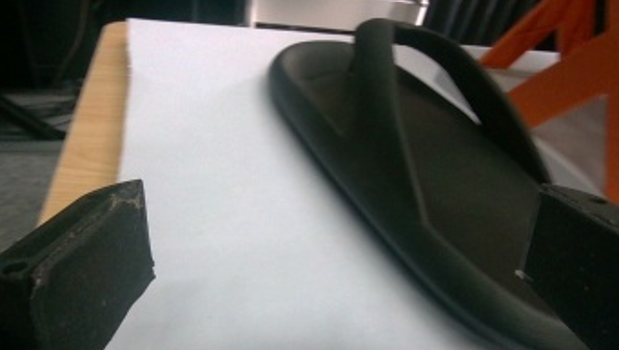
Prompt: I'd like the distance from the camera to the spot at pixel (x=118, y=126).
(A) 25.3cm
(B) 13.6cm
(C) 47.0cm
(D) 7.3cm
Response: A

Prompt: Farther one, the spot at pixel (x=454, y=57) or the spot at pixel (x=351, y=153)?
(A) the spot at pixel (x=351, y=153)
(B) the spot at pixel (x=454, y=57)
Response: B

Prompt: So how far away from us is the spot at pixel (x=207, y=285) in this picture?
(A) 62.8cm
(B) 7.2cm
(C) 30.6cm
(D) 14.9cm
Response: D

Prompt: Please give distance of the spot at pixel (x=422, y=68) from the spot at pixel (x=207, y=285).
(A) 21.9cm
(B) 32.0cm
Response: B

